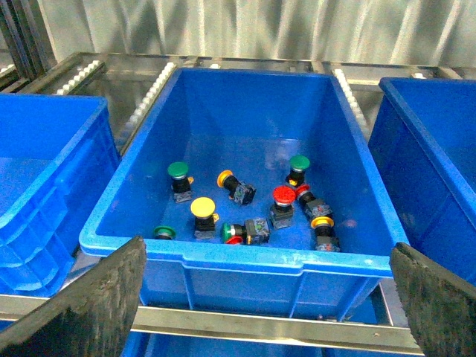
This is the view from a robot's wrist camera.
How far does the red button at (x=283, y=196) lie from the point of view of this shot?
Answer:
50.5 cm
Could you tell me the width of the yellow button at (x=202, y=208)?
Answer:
3.9 cm
